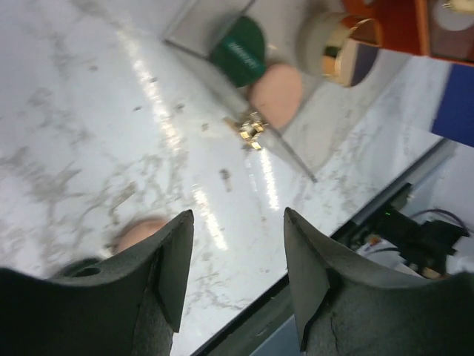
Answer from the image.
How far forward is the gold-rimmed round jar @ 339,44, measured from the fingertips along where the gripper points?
Estimated 145 millimeters.
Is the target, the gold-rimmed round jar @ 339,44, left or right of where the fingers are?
Right, I think.
